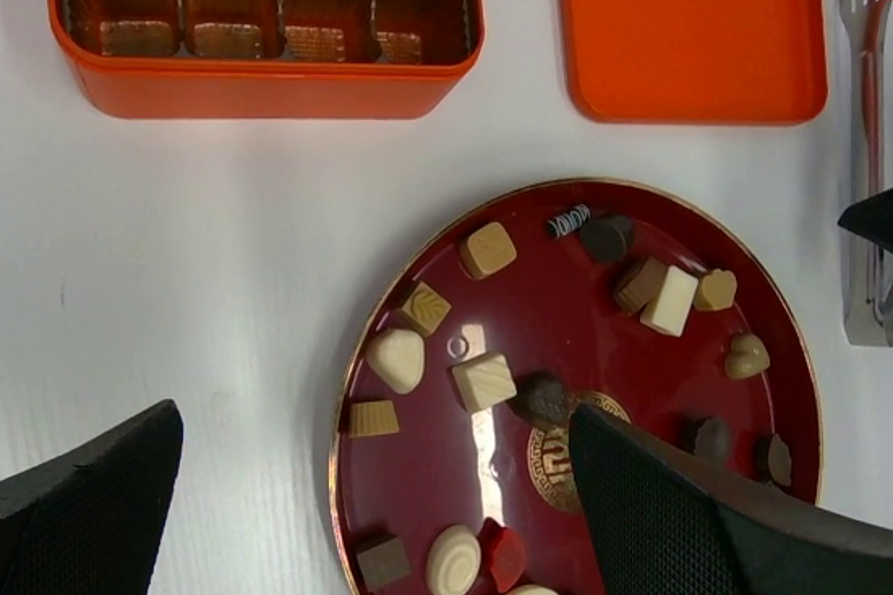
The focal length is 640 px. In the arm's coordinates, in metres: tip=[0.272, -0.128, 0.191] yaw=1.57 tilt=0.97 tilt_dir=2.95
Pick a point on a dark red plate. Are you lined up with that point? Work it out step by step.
Dark red plate: pixel (457, 467)
Where the gripper would land if it went straight down: (284, 400)
Error right in the image: about 0.092 m
Error up in the image: about -0.036 m
Image right, in the arm's axes = (cos(yaw), sin(yaw)) = (cos(1.57), sin(1.57)) = (0.001, 1.000)
Image up, in the arm's axes = (-sin(yaw), cos(yaw)) = (-1.000, 0.001)
Move = error right * image right + error up * image up = 0.092 * (0.001, 1.000) + (-0.036) * (-1.000, 0.001) = (0.036, 0.092) m
New position = tip + move = (0.272, -0.128) + (0.036, 0.092) = (0.308, -0.036) m
Length of the move = sqrt(0.036^2 + 0.092^2) = 0.099 m
Lined up (within 0.02 m)? 0.099 >= 0.02, so no
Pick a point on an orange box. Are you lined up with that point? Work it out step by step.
Orange box: pixel (180, 86)
Where the gripper would land if it went straight down: (284, 400)
Error right in the image: about -0.051 m
Error up in the image: about 0.135 m
Image right, in the arm's axes = (cos(yaw), sin(yaw)) = (cos(1.57), sin(1.57)) = (0.001, 1.000)
Image up, in the arm's axes = (-sin(yaw), cos(yaw)) = (-1.000, 0.001)
Move = error right * image right + error up * image up = -0.051 * (0.001, 1.000) + 0.135 * (-1.000, 0.001) = (-0.135, -0.051) m
New position = tip + move = (0.272, -0.128) + (-0.135, -0.051) = (0.137, -0.179) m
Length of the move = sqrt((-0.135)^2 + (-0.051)^2) = 0.144 m
Lined up (within 0.02 m)? 0.144 >= 0.02, so no
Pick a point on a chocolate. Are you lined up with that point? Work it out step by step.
Chocolate: pixel (608, 234)
Where the gripper would land if it went straight down: (284, 400)
Error right in the image: about 0.174 m
Error up in the image: about 0.091 m
Image right, in the arm's axes = (cos(yaw), sin(yaw)) = (cos(1.57), sin(1.57)) = (0.001, 1.000)
Image up, in the arm's axes = (-sin(yaw), cos(yaw)) = (-1.000, 0.001)
Move = error right * image right + error up * image up = 0.174 * (0.001, 1.000) + 0.091 * (-1.000, 0.001) = (-0.091, 0.174) m
New position = tip + move = (0.272, -0.128) + (-0.091, 0.174) = (0.181, 0.046) m
Length of the move = sqrt((-0.091)^2 + 0.174^2) = 0.196 m
Lined up (within 0.02 m)? 0.196 >= 0.02, so no
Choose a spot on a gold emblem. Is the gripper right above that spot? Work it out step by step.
Gold emblem: pixel (546, 445)
Where the gripper would land if it went straight down: (284, 400)
Error right in the image: about 0.145 m
Error up in the image: about -0.025 m
Image right, in the arm's axes = (cos(yaw), sin(yaw)) = (cos(1.57), sin(1.57)) = (0.001, 1.000)
Image up, in the arm's axes = (-sin(yaw), cos(yaw)) = (-1.000, 0.001)
Move = error right * image right + error up * image up = 0.145 * (0.001, 1.000) + (-0.025) * (-1.000, 0.001) = (0.025, 0.145) m
New position = tip + move = (0.272, -0.128) + (0.025, 0.145) = (0.297, 0.017) m
Length of the move = sqrt(0.025^2 + 0.145^2) = 0.147 m
Lined up (within 0.02 m)? 0.147 >= 0.02, so no
